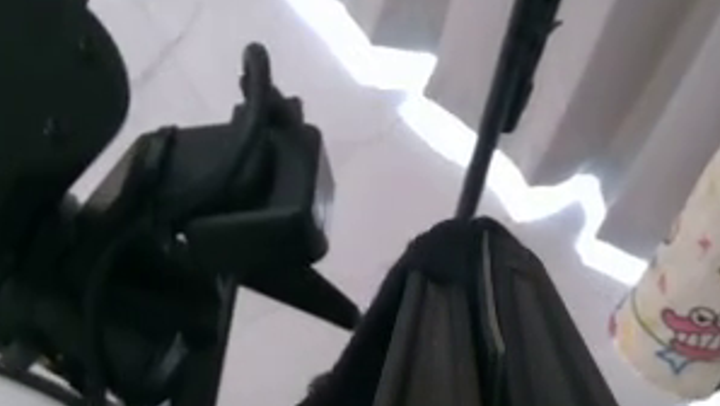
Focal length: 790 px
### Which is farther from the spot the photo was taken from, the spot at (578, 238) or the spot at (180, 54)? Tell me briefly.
It would be the spot at (180, 54).

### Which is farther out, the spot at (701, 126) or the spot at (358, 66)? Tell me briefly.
The spot at (358, 66).

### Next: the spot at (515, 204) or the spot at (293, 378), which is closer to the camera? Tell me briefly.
The nearer one is the spot at (293, 378).

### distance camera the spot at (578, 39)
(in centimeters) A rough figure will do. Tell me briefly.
Approximately 123 centimeters.

